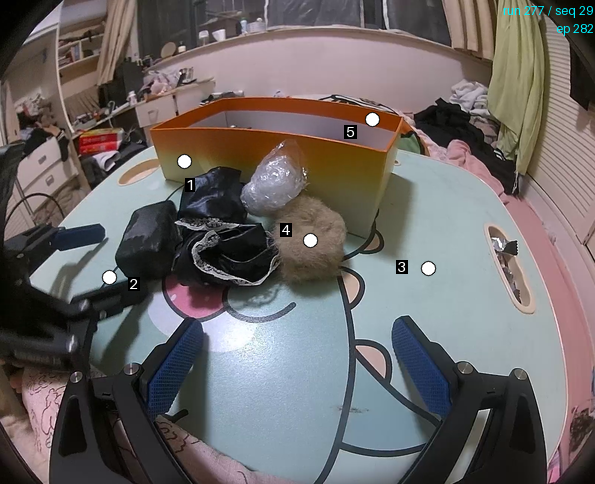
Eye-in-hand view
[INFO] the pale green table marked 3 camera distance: 14.4 cm
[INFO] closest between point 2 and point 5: point 2
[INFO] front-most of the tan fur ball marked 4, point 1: the tan fur ball marked 4
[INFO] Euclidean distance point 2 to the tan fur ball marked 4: 15.9 cm
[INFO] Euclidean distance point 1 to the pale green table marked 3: 23.5 cm
